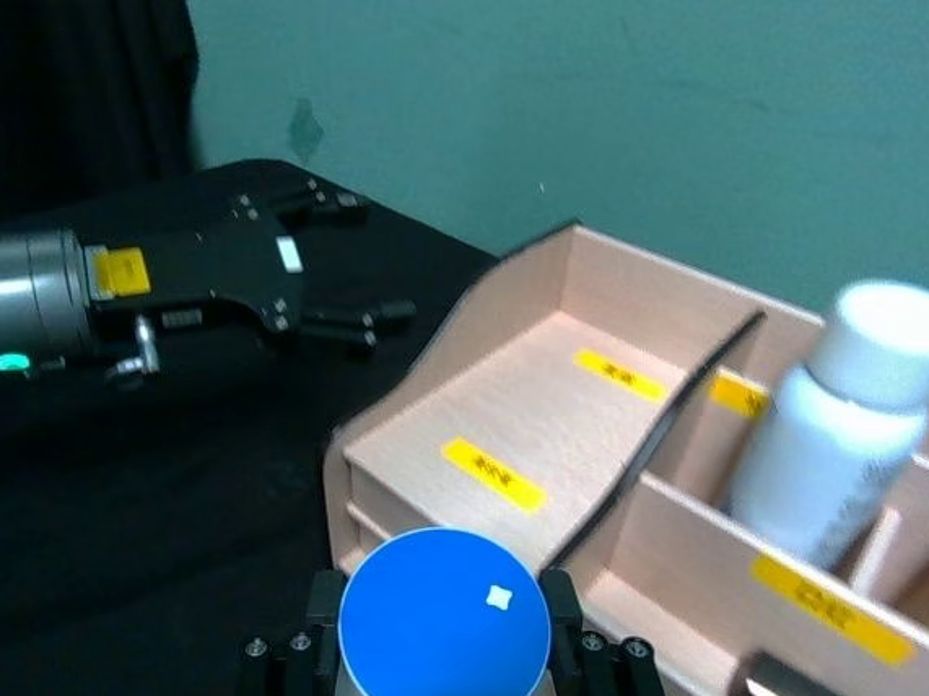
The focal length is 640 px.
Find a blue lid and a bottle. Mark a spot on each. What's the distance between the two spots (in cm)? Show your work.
Blue lid: pixel (443, 633), depth: about 13.9 cm
Bottle: pixel (841, 430), depth: about 19.6 cm
Difference in the image plane: about 13.2 cm
Depth difference = 19.6 - 13.9 = 5.7 cm
Total distance = sqrt(difference in the image plane^2 + depth difference^2) = sqrt(13.2^2 + 5.7^2) = 14.4 cm
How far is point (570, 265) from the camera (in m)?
0.36
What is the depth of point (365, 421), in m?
0.29
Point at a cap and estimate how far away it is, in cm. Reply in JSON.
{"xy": [874, 356], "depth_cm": 18.4}
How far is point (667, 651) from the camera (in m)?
0.26
